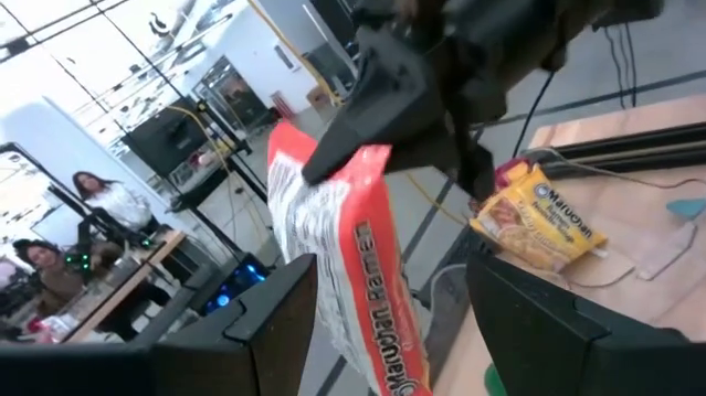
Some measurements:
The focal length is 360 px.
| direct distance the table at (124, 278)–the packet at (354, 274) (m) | 2.8 |
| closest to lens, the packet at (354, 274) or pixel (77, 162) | packet at (354, 274) |
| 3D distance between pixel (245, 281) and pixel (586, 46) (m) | 3.1 |
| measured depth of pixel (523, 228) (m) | 0.5 |
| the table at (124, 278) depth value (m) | 2.4 |
